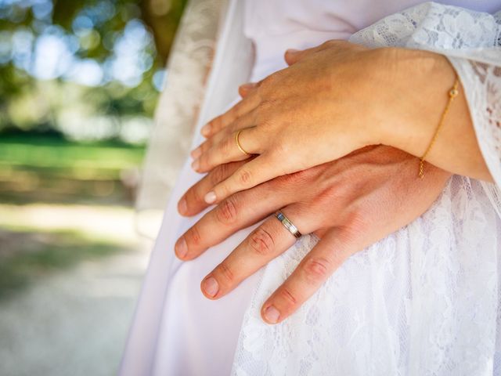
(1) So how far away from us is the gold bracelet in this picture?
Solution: Approx. 0.454 m.
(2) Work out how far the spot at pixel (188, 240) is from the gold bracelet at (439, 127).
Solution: Approx. 0.207 m.
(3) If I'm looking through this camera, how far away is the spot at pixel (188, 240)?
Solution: Approx. 0.544 m.
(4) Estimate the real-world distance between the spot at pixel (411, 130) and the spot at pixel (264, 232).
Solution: Approx. 0.124 m.
